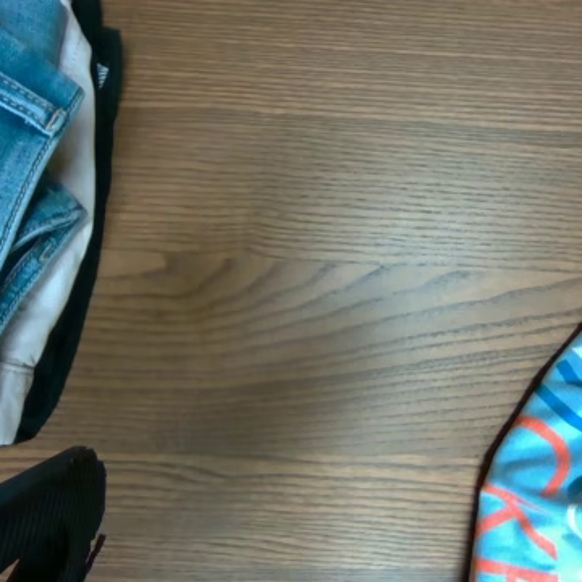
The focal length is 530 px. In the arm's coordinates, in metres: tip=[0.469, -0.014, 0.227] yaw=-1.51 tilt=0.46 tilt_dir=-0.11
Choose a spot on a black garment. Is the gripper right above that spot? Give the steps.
Black garment: at (104, 37)
Where the gripper would land: (321, 346)
Gap right in the image ~ -0.126 m
Gap up in the image ~ 0.177 m
Image right, in the arm's axes = (cos(yaw), sin(yaw)) = (cos(-1.51), sin(-1.51)) = (0.061, -0.998)
Image up, in the arm's axes = (-sin(yaw), cos(yaw)) = (0.998, 0.061)
Move = gap right * image right + gap up * image up = -0.126 * (0.061, -0.998) + 0.177 * (0.998, 0.061) = (0.169, 0.137) m
Target = tip + move = (0.469, -0.014) + (0.169, 0.137) = (0.638, 0.123) m
Distance to move = sqrt(0.169**2 + 0.137**2) = 0.218 m
Lined up (within 0.02 m)? 0.218 >= 0.02, so no
